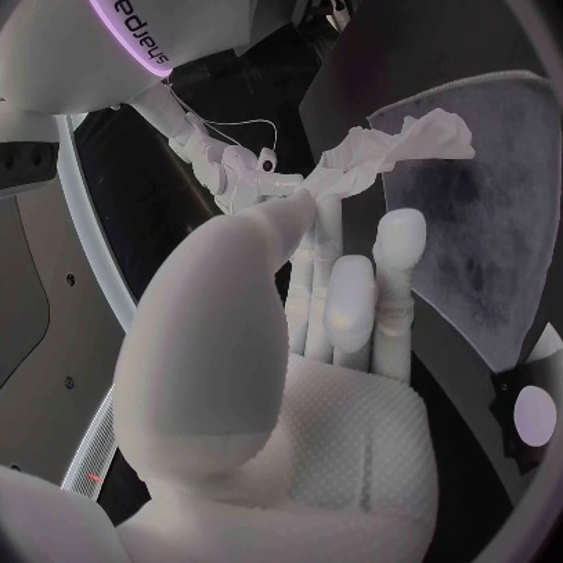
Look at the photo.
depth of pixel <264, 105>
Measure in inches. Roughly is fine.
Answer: The distance from the camera to pixel <264, 105> is 39 inches.
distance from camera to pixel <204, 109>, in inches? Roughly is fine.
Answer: Along the camera's viewing axis, pixel <204, 109> is 37 inches out.
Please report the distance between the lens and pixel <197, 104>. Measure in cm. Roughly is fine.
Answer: Pixel <197, 104> has a depth from the camera of 93 centimetres.
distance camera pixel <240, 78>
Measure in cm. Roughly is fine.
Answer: The estimated depth of pixel <240, 78> from the camera is 92 centimetres.
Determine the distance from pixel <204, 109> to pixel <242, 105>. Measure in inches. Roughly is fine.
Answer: The Euclidean distance from pixel <204, 109> to pixel <242, 105> measures 10 inches.
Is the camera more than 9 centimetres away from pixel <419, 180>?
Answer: yes
